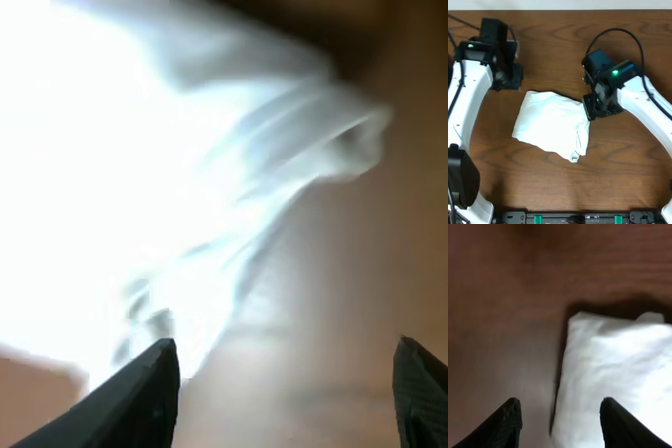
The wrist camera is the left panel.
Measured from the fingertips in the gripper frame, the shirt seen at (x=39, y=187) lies 5.0 inches to the left, 0.1 inches up and 4.8 inches forward.
